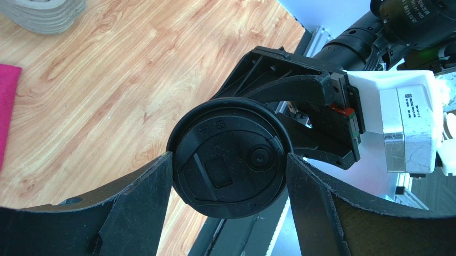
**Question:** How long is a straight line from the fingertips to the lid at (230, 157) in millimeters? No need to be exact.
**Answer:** 3 mm.

